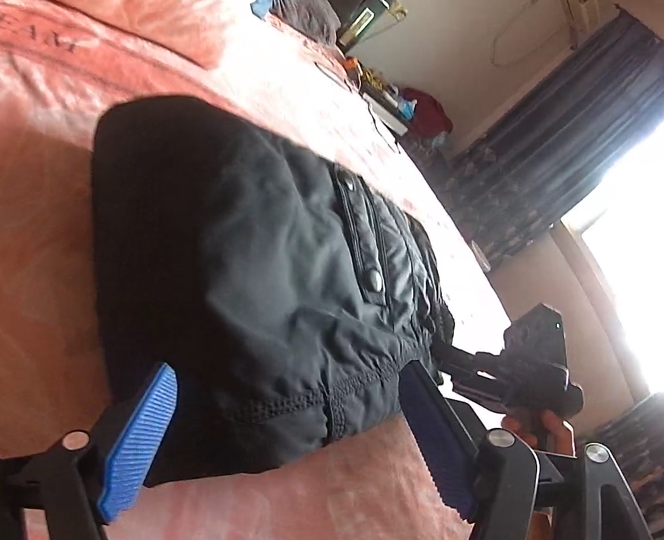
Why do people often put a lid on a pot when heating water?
A lid keeps the heat in, so the water boils sooner.
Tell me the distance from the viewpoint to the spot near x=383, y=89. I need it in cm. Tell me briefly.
192.3 centimeters from the camera.
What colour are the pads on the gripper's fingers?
The pads on the gripper's fingers are blue.
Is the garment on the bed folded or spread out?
Folded up
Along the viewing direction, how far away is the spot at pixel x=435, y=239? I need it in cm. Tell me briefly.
78.8 centimeters from the camera.
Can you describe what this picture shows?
A gripper with two fingers is held over a folded black garment on a pinkish-orange bed, with another gripper device, dark curtains and a bright window to the right.
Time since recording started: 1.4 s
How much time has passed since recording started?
1.4 seconds have passed since recording started.
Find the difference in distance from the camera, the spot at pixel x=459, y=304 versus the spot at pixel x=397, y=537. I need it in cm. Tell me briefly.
Depth difference is 42.0 centimeters.
